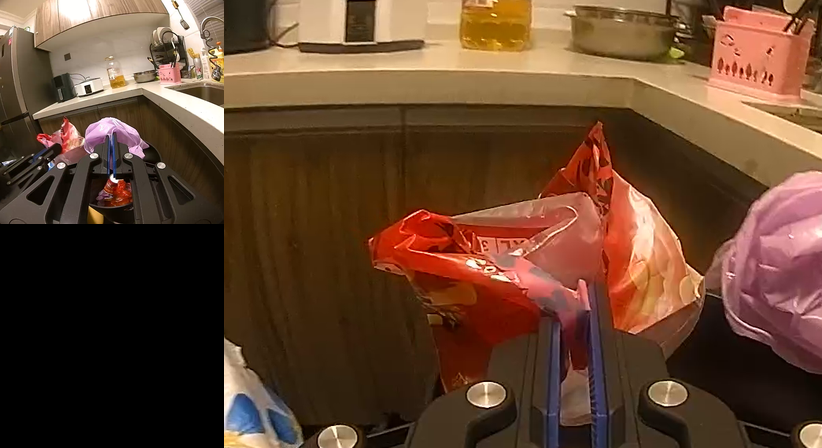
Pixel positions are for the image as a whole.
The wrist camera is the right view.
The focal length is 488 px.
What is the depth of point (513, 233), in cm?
13.0
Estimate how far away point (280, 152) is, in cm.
61.9
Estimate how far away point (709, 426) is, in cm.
6.8
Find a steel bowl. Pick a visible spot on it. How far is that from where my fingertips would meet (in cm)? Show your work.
Where the fingertips would meet: pixel (574, 309), depth: about 13.1 cm
Steel bowl: pixel (624, 31), depth: about 104.1 cm
Forward = object depth - fingertip depth = 104.1 - 13.1 = 91.0 cm
Right of the fingertips: about 10.9 cm
Down from the fingertips: about -37.2 cm
Straight-line distance = sqrt(forward^2 + right^2 + down^2) = sqrt(91.0^2 + 10.9^2 + (-37.2)^2) = 98.9 cm
